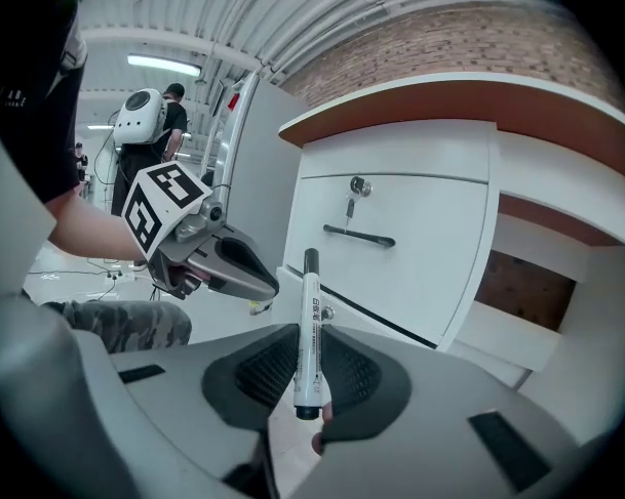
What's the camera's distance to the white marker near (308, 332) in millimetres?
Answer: 106
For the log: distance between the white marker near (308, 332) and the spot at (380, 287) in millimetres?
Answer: 136
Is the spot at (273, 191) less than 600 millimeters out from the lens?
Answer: nope
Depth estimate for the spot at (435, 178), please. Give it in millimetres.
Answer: 149
